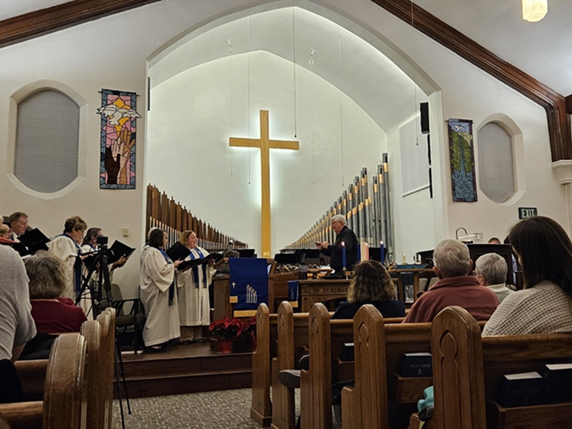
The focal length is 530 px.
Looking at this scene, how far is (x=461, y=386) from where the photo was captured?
1500 millimetres

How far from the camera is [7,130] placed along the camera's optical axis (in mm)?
6637

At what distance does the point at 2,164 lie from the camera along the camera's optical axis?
6.58 meters

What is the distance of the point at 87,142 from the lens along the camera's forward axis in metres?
6.95

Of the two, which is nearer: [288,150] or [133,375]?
[133,375]

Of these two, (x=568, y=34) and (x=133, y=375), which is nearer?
(x=133, y=375)

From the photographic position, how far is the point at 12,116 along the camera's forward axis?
22.2 feet

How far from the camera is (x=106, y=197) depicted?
22.5 ft

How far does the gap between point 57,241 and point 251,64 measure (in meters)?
6.23

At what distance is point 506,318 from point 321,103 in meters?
9.56

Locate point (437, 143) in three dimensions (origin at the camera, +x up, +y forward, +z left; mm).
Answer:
(1138, 8477, -2417)

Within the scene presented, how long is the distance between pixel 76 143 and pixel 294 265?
11.0 ft

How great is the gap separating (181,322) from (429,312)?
4.21 m

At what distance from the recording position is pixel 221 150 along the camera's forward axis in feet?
33.4

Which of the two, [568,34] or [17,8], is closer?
[17,8]

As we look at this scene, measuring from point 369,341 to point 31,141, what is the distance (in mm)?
6183

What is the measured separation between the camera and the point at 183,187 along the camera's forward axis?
386 inches

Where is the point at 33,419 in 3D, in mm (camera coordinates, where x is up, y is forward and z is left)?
(-364, 942, 449)

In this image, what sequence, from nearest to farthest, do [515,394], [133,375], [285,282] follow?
[515,394] → [133,375] → [285,282]

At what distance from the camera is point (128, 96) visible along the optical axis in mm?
7125

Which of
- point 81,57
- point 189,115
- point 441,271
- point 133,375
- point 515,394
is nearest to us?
point 515,394

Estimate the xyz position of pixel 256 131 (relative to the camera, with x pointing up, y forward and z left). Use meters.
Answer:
(1.63, 10.44, 0.57)

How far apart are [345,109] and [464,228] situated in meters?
3.95
